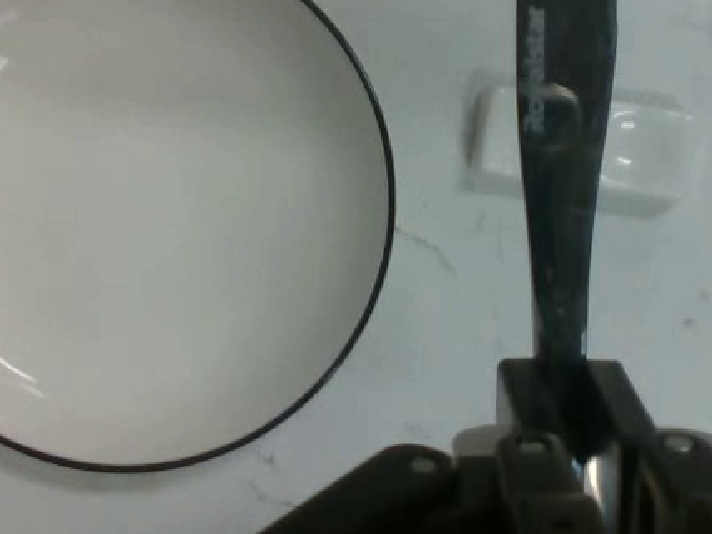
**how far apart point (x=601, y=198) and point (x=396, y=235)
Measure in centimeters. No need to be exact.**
Looks like 7 cm.

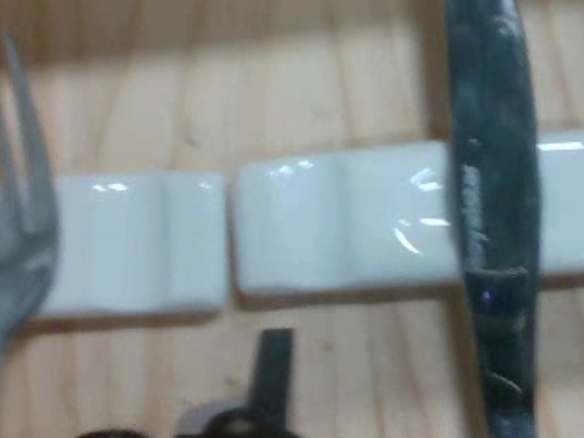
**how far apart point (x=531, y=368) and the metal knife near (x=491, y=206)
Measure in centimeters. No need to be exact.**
Looks like 4 cm.

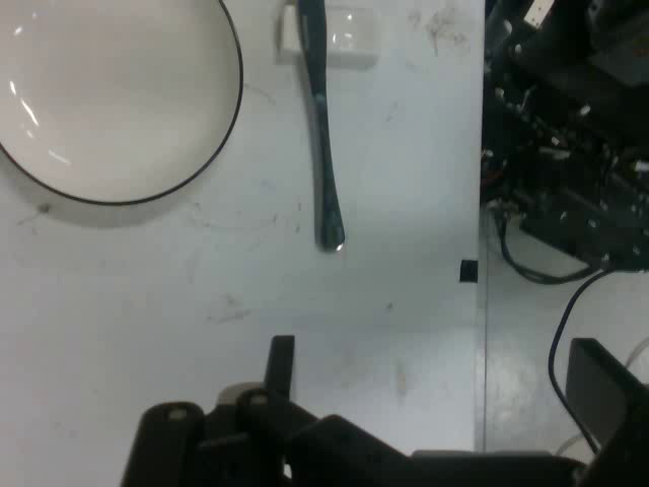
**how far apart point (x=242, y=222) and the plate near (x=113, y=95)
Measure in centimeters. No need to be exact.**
Looks like 13 cm.

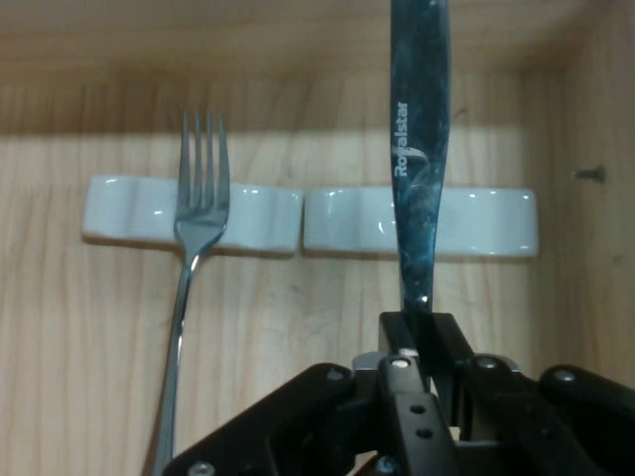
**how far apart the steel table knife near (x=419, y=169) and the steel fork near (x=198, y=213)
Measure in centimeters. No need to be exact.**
Looks like 15 cm.

